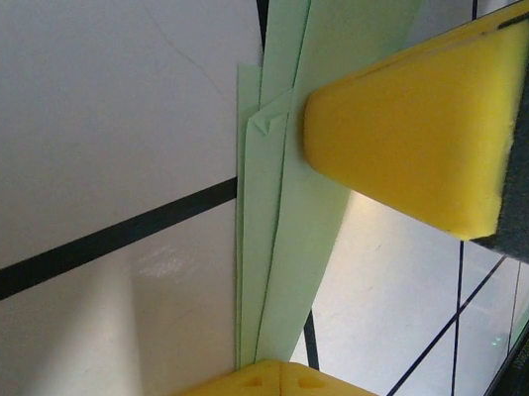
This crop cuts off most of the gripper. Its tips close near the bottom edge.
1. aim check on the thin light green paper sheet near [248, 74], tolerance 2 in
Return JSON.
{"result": false}
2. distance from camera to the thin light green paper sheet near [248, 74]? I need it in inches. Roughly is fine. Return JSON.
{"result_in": 3}
